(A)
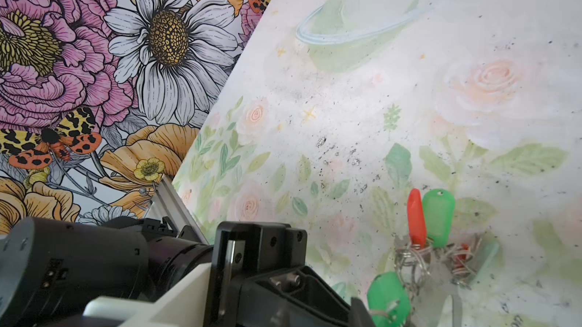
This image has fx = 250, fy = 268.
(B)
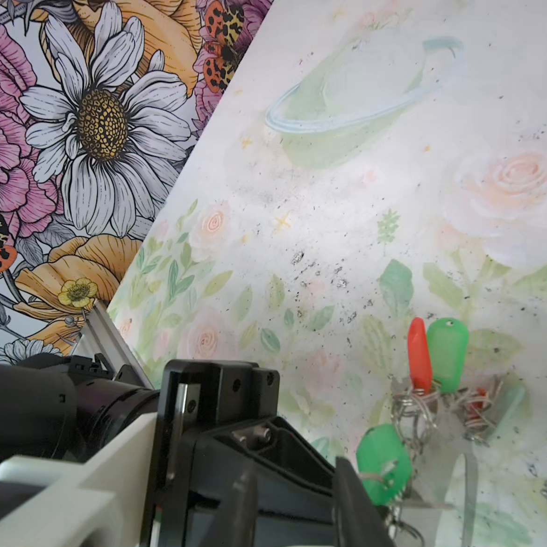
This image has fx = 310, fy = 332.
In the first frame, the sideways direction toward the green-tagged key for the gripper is right.
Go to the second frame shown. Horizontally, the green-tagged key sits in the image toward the right.
